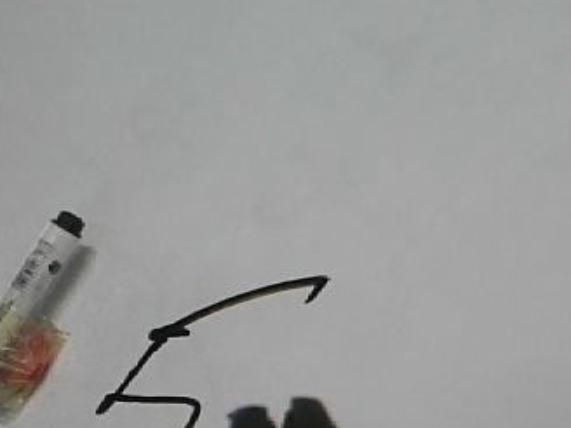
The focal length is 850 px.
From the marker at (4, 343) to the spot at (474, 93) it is 23 cm.
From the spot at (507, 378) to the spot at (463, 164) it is 9 cm.
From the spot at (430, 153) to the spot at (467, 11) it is 7 cm.
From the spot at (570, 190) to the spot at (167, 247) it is 18 cm.
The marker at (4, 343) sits 39 cm from the camera.
